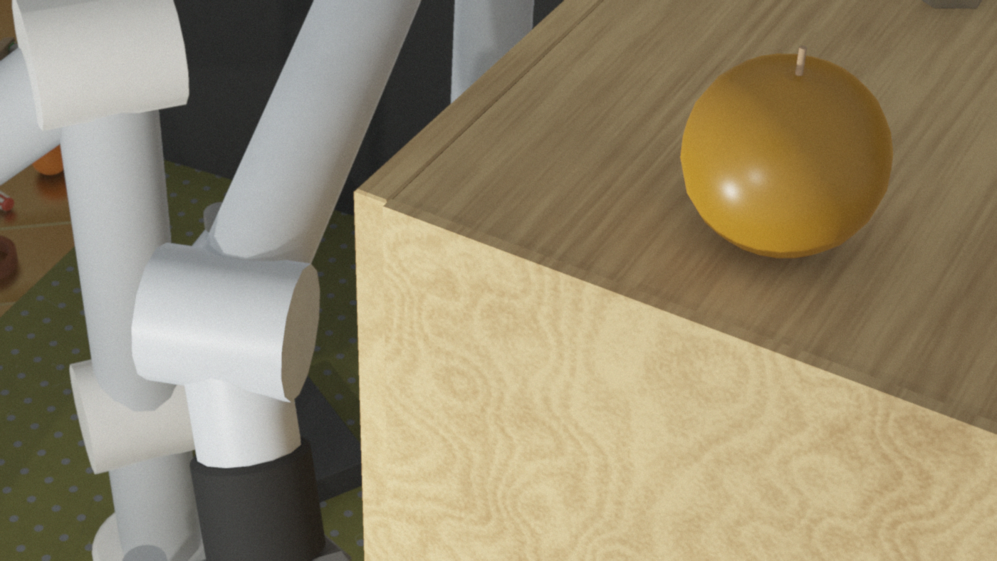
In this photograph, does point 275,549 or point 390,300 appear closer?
point 390,300

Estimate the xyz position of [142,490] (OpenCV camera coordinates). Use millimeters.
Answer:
(-257, 152, 1266)

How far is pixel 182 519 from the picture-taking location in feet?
4.264

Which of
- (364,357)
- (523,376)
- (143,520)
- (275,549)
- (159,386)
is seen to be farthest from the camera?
(143,520)

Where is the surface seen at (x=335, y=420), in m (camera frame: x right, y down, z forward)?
(-0.136, 0.117, 1.463)

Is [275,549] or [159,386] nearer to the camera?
[275,549]

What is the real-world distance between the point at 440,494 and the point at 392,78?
95.0 centimetres

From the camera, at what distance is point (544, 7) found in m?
1.494

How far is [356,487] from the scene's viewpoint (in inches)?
56.66

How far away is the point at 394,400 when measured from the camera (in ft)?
2.238

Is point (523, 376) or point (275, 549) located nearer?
point (523, 376)

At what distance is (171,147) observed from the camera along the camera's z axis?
1.778m

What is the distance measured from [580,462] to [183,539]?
0.727 meters

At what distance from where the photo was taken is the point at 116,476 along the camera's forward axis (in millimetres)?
1270

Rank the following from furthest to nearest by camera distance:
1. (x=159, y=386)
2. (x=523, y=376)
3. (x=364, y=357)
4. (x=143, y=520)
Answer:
(x=143, y=520)
(x=159, y=386)
(x=364, y=357)
(x=523, y=376)

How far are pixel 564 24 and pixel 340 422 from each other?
2.567ft

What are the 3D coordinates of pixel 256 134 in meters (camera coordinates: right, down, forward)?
(-0.131, -0.078, 0.946)

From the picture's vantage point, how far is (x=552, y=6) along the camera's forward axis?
4.890ft

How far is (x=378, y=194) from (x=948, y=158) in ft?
0.705

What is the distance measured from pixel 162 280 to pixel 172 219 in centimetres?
84.7

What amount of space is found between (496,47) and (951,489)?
2.362 feet

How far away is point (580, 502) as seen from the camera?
659mm

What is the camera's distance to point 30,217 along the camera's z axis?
9.007 feet
